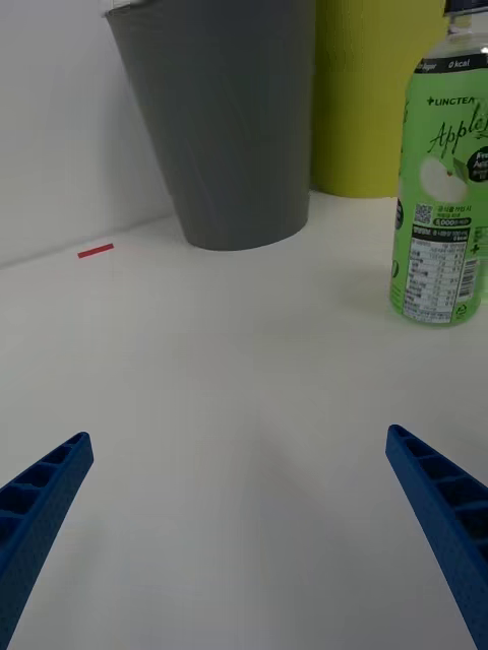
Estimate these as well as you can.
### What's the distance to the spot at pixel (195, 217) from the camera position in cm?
44.0

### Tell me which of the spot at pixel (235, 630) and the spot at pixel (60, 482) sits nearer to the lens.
spot at pixel (60, 482)

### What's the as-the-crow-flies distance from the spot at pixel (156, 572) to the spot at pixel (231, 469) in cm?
6.0

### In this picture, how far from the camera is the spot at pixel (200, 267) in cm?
42.7

